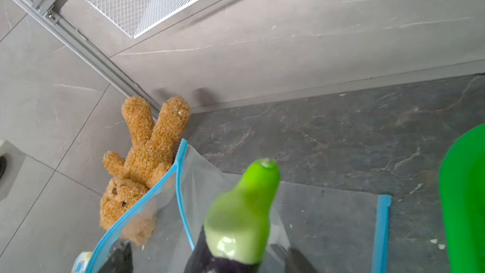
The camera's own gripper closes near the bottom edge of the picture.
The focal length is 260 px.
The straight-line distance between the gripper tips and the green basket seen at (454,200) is 24.0 centimeters.
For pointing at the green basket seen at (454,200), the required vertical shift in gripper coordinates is down.
